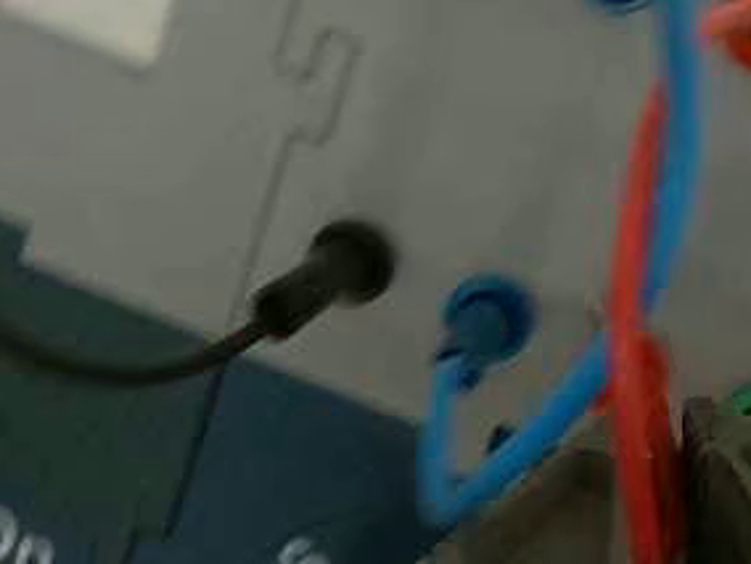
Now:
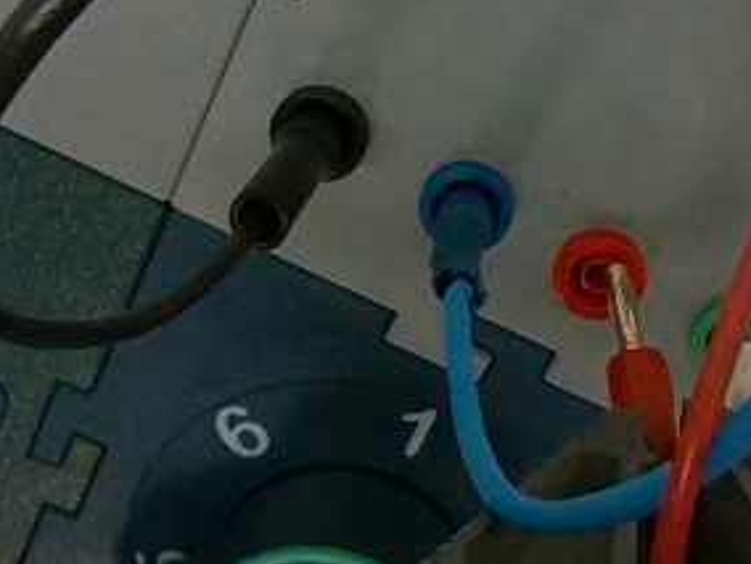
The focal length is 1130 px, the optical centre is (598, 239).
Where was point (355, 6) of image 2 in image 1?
[374, 143]
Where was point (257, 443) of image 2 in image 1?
out of view
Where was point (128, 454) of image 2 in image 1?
out of view
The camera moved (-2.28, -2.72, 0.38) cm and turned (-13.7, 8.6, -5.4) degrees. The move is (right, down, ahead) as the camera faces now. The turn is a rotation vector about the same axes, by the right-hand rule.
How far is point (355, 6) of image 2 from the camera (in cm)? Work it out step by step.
Match in image 1: (374, 143)
Lens distortion: small
With the camera's turn undone = (374, 143) rotated by (13.7, -8.6, 5.4) degrees = (197, -183)
Shift in y = -183 − 6 = -189 px
Pixels from centre = -183 − 239 = -422 px
Depth = (focal length × move down − pixels from centre × move ahead) / shift = (1130 × (-2.72) − (-422) × 0.38) / (-189) = (-3073.6 − (-160.36)) / (-189) = -2913.24 / (-189) = 15.4 cm
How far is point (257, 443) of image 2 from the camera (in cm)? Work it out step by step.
Match in image 1: out of view, so can't triangulate
Estimated depth ≈ 18.5 cm
